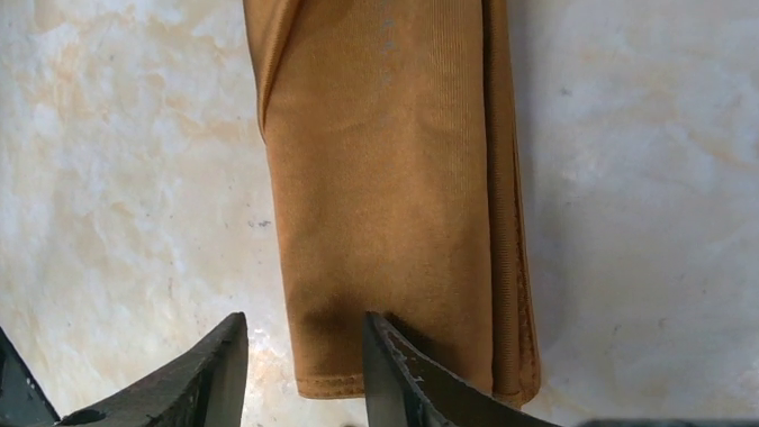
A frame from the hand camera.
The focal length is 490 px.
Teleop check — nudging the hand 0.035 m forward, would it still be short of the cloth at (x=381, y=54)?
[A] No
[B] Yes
B
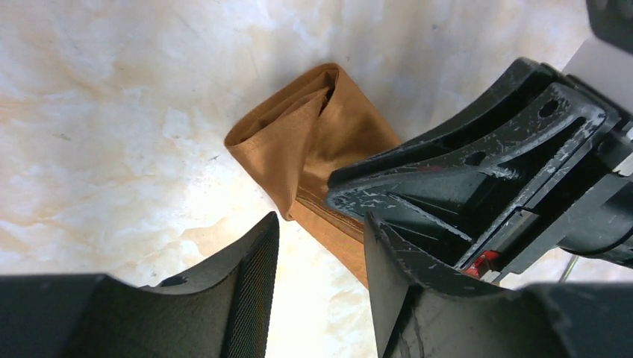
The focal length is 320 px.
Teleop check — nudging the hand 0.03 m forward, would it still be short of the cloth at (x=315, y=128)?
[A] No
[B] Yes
B
